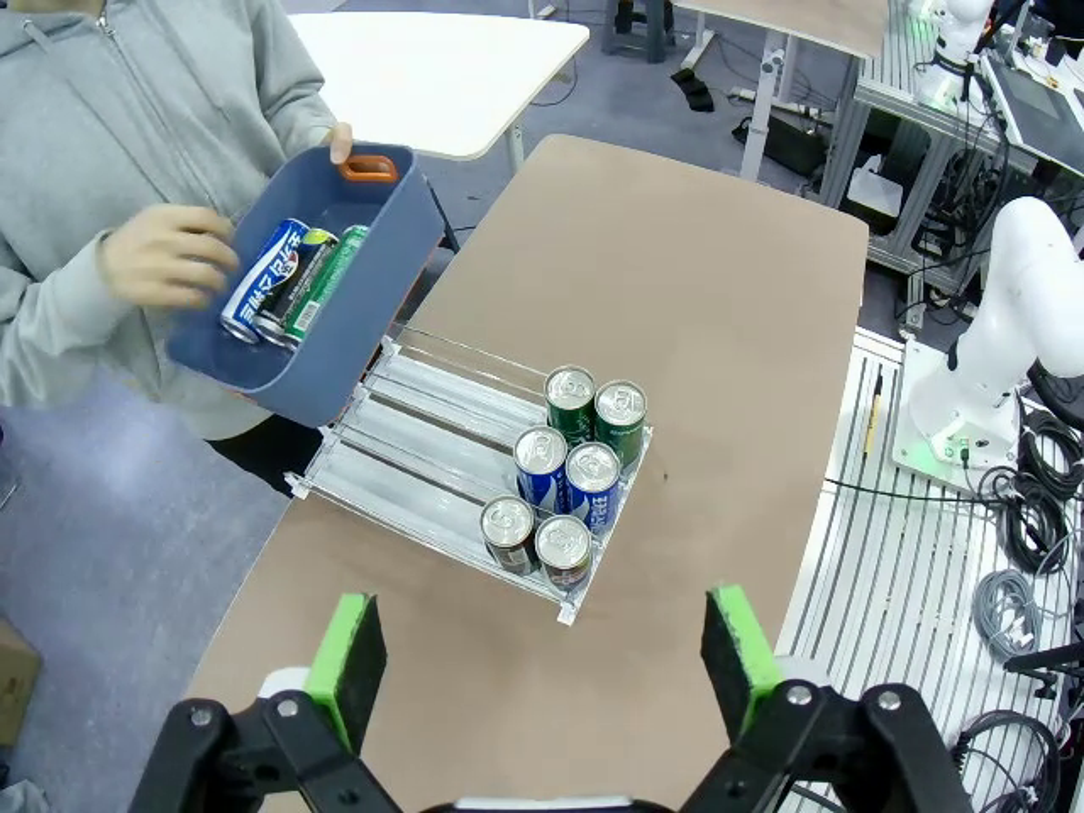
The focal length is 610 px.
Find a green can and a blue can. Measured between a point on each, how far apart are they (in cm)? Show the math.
Green can: pixel (569, 385), depth ~ 61.0 cm
Blue can: pixel (276, 263), depth ~ 56.7 cm
Difference in the image plane ~ 32.2 cm
Depth difference = 61.0 - 56.7 = 4.3 cm
Straight-line distance = sqrt(difference in the image plane**2 + depth difference**2) = sqrt(32.2**2 + 4.3**2) = 32.5 cm
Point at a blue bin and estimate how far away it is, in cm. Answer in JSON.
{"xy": [307, 385], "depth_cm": 51.7}
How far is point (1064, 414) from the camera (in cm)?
65.6
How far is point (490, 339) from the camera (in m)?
0.816
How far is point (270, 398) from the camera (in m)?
0.506
